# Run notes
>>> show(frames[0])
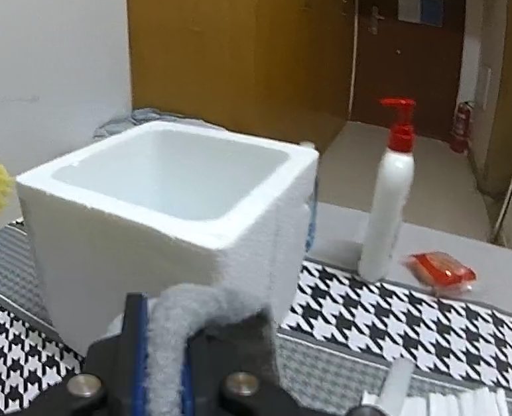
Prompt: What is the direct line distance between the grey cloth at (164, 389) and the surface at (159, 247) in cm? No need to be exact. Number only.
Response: 14

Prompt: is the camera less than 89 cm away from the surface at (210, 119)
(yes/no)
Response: No.

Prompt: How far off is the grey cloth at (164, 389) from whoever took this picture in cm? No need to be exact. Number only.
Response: 8

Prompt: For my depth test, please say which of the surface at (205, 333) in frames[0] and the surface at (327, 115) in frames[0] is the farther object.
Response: surface at (327, 115) in frames[0]

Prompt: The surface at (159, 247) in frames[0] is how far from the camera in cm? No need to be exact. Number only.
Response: 21

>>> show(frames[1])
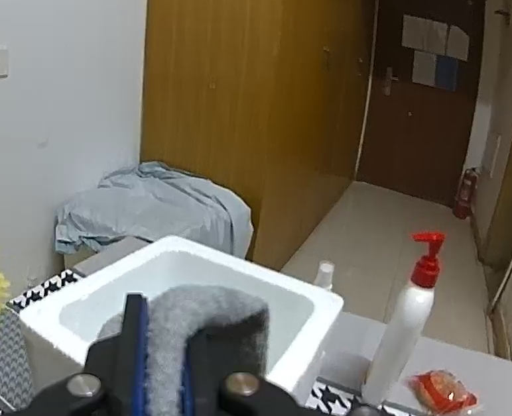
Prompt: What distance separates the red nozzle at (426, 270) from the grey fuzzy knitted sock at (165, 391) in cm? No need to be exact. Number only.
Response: 35

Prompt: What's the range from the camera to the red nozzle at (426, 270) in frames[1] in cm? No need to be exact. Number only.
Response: 37

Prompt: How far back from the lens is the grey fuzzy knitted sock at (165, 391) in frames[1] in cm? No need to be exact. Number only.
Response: 8

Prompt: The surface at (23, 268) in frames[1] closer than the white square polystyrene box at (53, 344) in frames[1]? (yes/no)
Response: No.

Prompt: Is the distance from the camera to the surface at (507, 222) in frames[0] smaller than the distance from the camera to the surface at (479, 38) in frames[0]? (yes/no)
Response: Yes.

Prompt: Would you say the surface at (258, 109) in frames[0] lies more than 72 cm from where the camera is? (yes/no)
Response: Yes.

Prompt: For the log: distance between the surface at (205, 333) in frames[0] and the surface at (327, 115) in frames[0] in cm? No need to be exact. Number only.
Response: 296

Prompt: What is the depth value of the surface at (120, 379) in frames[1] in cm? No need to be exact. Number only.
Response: 8

